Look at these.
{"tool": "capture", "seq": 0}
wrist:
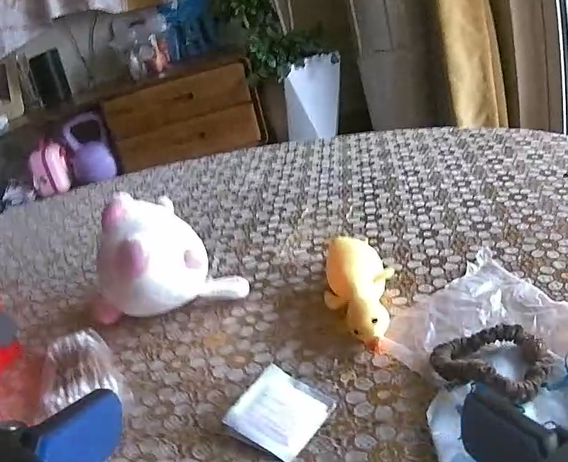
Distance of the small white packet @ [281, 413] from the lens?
approximately 28.9 centimeters
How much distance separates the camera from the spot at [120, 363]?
approximately 38.3 centimeters
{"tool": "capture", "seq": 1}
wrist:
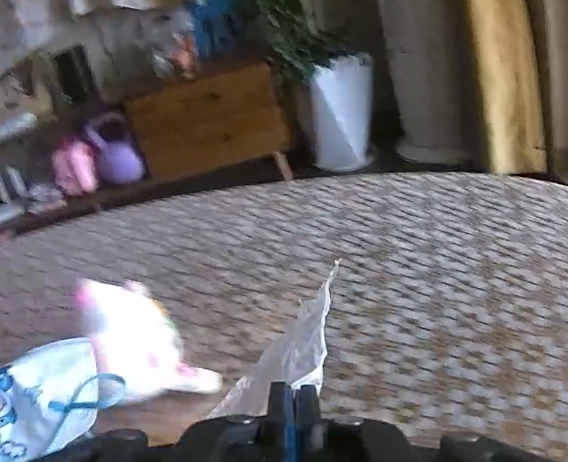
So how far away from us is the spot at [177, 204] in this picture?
approximately 74.0 centimeters
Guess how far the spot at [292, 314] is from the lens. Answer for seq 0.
approximately 39.1 centimeters
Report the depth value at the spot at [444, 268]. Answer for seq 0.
approximately 39.8 centimeters
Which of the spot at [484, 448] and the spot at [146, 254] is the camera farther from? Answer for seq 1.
the spot at [146, 254]
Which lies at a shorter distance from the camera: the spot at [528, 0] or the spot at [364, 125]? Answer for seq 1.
the spot at [528, 0]
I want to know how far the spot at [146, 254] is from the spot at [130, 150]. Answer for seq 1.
approximately 124.4 centimeters
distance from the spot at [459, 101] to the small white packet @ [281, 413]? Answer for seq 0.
approximately 145.9 centimeters
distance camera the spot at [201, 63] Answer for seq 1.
approximately 182.6 centimeters
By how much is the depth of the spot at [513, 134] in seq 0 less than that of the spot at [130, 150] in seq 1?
117.1 centimeters
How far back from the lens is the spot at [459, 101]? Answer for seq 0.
approximately 154.4 centimeters
